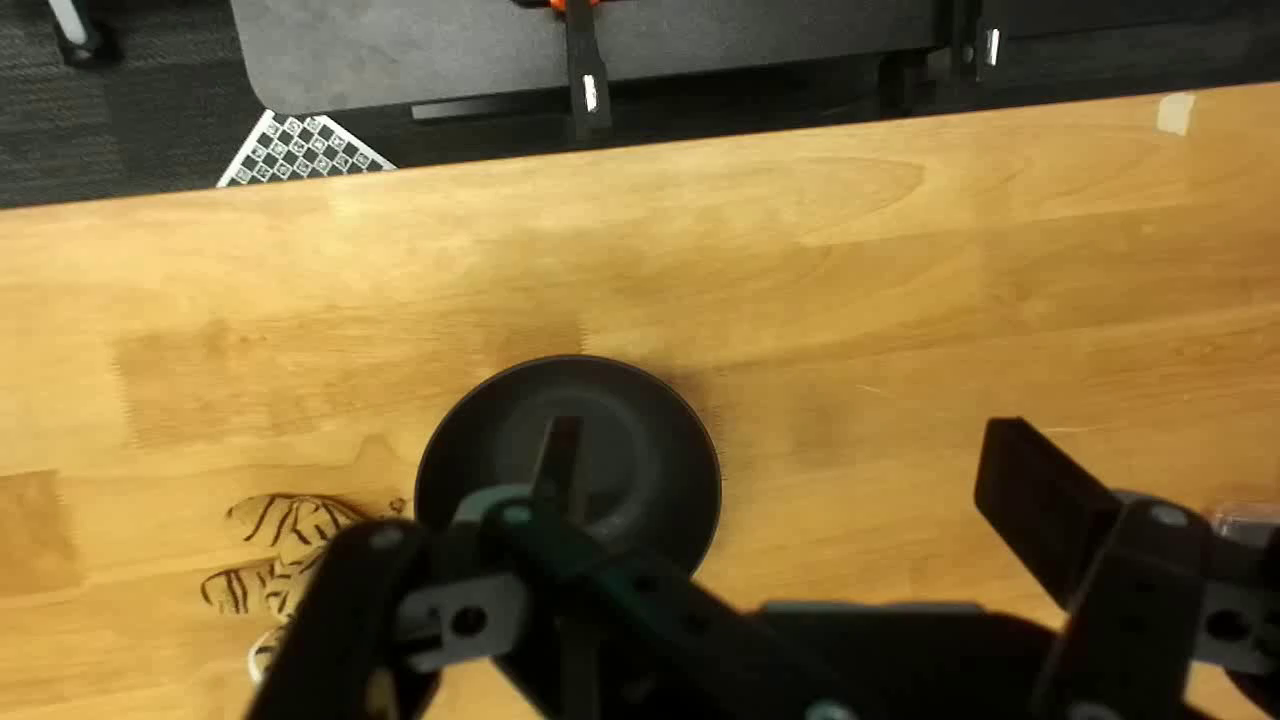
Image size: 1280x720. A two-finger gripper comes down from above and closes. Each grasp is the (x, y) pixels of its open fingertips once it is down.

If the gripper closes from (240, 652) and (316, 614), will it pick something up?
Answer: No

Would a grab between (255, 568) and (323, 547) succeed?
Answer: No

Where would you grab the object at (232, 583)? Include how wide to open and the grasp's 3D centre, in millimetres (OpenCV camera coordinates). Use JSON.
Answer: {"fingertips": [[238, 522], [245, 630]], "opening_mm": 73, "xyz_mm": [-245, 130, 449]}

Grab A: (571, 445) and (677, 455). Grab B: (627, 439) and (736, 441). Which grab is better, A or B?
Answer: B

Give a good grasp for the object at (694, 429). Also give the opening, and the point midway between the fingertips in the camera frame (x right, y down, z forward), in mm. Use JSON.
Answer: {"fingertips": [[549, 317], [578, 414]], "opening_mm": 61, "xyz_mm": [-46, 1, 433]}

